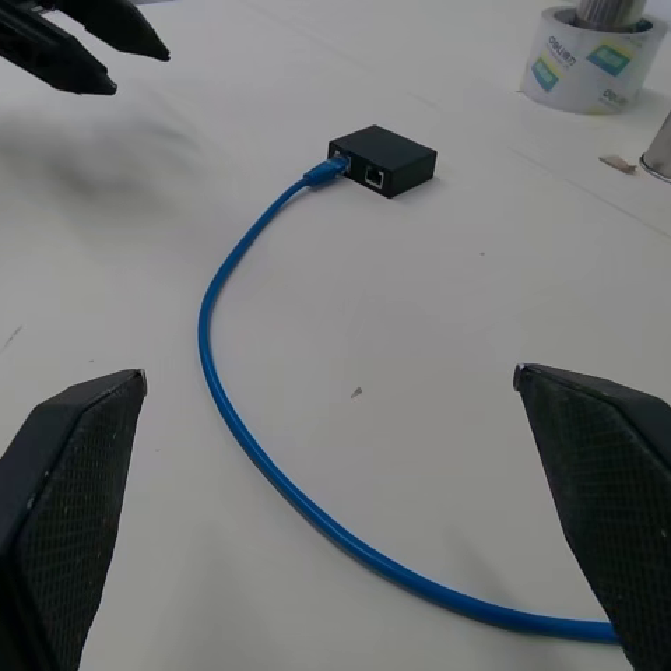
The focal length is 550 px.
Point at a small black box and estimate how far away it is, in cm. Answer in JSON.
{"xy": [390, 164], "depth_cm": 32.5}
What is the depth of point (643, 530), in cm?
6.8
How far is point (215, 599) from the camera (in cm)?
15.6
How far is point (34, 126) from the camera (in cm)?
39.8
